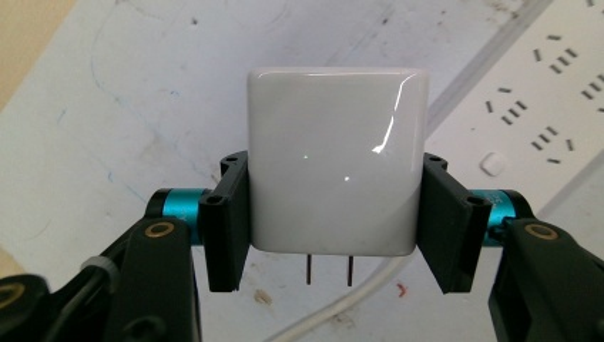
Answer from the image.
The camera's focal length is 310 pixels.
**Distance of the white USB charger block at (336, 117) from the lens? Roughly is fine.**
By my estimate, the white USB charger block at (336, 117) is 86 mm from the camera.

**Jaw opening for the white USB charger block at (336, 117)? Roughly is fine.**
The true width of the white USB charger block at (336, 117) is 49 mm.

